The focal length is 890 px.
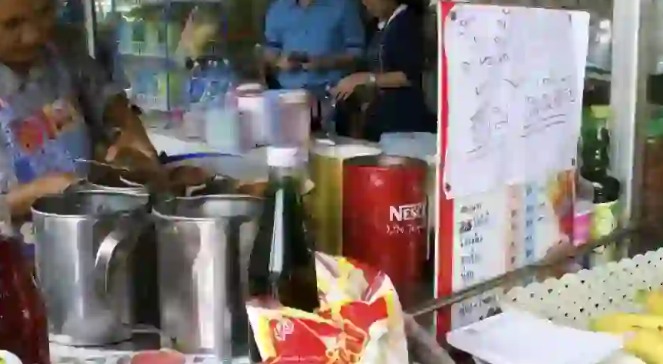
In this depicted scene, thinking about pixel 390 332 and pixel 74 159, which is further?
pixel 74 159

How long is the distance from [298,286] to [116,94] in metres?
0.88

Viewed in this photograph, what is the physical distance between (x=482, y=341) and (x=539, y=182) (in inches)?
10.4

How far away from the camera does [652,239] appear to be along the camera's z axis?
128 centimetres

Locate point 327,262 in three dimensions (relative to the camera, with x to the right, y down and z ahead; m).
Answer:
(0.00, 0.07, 0.74)

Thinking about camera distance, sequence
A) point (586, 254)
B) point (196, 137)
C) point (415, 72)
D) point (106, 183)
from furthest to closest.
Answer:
point (415, 72) > point (196, 137) > point (586, 254) > point (106, 183)

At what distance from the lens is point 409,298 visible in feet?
3.05

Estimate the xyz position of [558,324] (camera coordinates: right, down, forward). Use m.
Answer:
(0.24, 0.15, 0.95)

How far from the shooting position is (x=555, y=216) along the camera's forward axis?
1081mm

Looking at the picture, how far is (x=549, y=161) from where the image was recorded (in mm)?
1056

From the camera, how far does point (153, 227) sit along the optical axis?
0.76 m

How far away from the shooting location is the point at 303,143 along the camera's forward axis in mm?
1061

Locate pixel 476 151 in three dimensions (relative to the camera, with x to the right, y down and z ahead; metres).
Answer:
(0.15, -0.03, 0.94)

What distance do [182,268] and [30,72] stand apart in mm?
760

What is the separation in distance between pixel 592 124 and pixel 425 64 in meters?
0.91

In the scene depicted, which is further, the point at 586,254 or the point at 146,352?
the point at 586,254

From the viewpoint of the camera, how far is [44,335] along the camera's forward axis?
671 mm

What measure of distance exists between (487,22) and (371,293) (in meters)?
0.36

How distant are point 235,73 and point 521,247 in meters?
1.61

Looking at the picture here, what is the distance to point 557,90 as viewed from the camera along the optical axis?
105cm

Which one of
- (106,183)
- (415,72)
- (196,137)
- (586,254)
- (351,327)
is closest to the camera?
(351,327)

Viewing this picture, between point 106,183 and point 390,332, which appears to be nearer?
point 390,332

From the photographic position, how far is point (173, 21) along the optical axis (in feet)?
8.31
